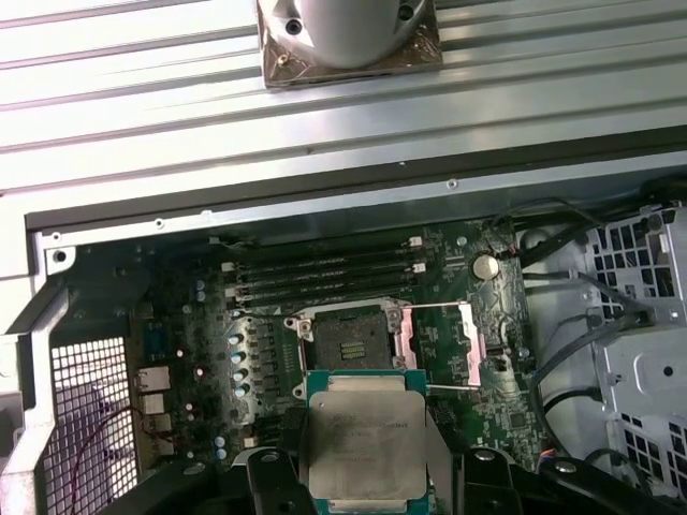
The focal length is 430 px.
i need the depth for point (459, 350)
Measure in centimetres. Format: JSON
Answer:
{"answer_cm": 33.8}
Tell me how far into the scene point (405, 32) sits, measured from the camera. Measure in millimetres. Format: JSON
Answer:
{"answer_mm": 354}
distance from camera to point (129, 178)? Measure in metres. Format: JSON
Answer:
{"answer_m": 0.375}
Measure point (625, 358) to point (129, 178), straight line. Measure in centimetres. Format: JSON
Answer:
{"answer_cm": 40.2}
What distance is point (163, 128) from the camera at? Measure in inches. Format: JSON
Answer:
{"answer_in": 15.0}
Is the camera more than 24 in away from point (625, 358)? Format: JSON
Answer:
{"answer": false}
